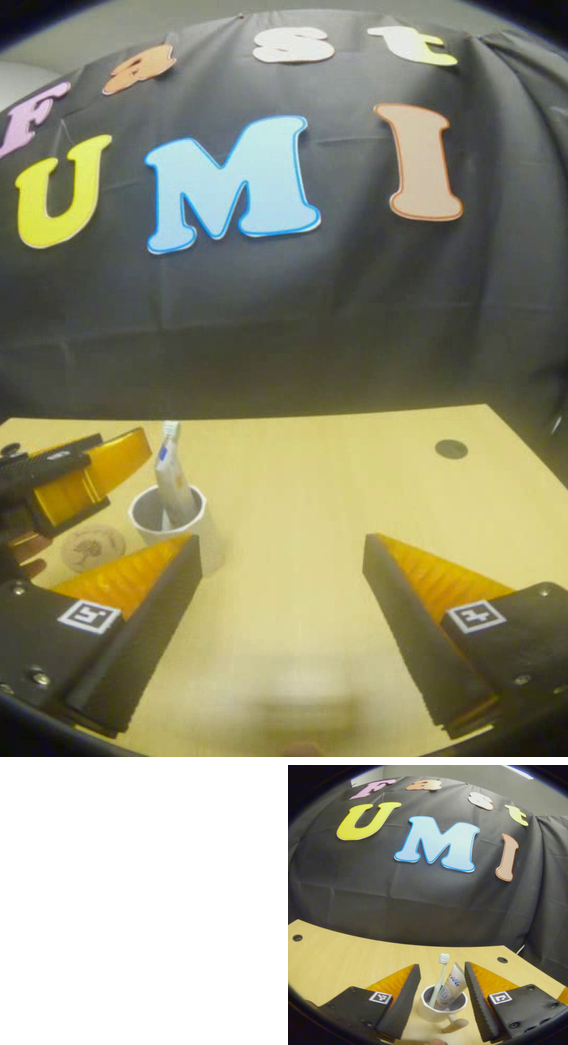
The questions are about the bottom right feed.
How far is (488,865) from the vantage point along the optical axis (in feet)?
2.01

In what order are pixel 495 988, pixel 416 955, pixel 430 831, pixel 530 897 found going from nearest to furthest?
1. pixel 495 988
2. pixel 416 955
3. pixel 430 831
4. pixel 530 897

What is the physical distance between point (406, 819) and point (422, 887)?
1.521ft

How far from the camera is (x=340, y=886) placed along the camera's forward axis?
1.770ft

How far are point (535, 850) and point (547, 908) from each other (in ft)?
1.73

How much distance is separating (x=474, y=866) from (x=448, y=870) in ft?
0.50

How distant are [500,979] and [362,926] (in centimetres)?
67.2

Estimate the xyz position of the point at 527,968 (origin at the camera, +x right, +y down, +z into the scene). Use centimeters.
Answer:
(45.8, 34.1, 37.4)

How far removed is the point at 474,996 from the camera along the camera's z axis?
70 millimetres

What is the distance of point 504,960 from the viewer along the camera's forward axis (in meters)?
0.45

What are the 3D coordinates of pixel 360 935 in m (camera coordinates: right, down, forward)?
(-0.380, 0.187, 0.606)

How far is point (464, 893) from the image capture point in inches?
24.98

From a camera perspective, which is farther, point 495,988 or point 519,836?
point 519,836

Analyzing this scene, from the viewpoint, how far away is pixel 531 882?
651 millimetres

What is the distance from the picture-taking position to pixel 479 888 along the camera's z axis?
2.087ft

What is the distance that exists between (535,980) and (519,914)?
544mm

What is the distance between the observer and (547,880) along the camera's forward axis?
0.58 metres

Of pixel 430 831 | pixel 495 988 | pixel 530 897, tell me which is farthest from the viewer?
pixel 530 897

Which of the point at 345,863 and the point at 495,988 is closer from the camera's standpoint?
the point at 495,988

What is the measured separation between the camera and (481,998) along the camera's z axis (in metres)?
0.06

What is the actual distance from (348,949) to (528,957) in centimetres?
113.5

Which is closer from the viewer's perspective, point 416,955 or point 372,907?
point 416,955

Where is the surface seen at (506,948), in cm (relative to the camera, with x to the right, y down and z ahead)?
(45.6, 29.3, 58.8)
